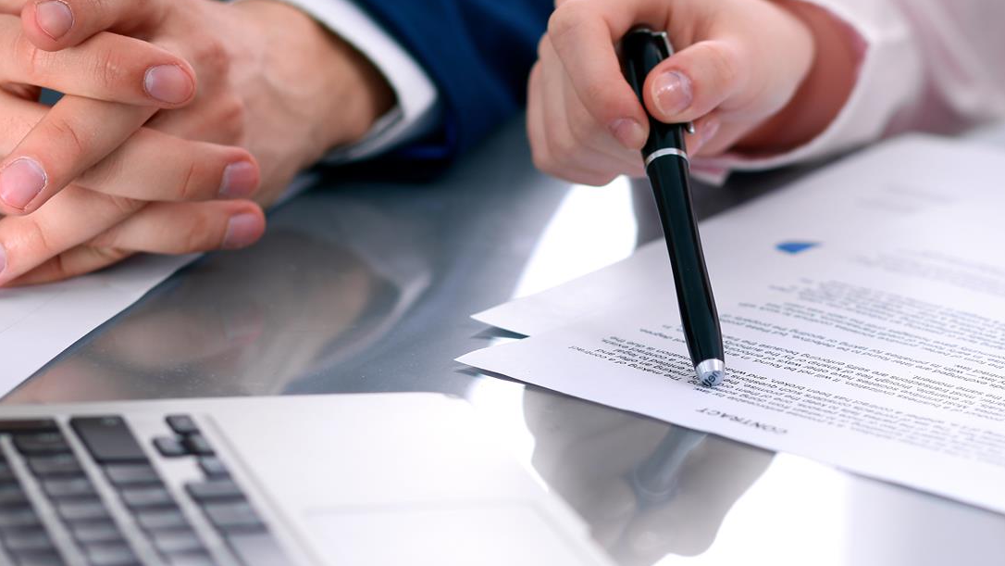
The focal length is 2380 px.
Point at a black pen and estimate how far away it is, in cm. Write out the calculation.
Pixel: (677, 209)
Endpoints: (638, 29), (713, 383)
Size in pixels = √((713 − 638)² + (383 − 29)²) = 362 px
Real size ≈ 12.2 cm
Depth = focal length × real size ÷ size in pixels = 2380 × 12.2 ÷ 362 = 80.2 cm
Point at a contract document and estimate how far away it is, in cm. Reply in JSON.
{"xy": [967, 323], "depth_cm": 81.7}
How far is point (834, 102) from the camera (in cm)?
103.1
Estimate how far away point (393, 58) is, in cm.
97.8
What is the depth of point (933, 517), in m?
0.693
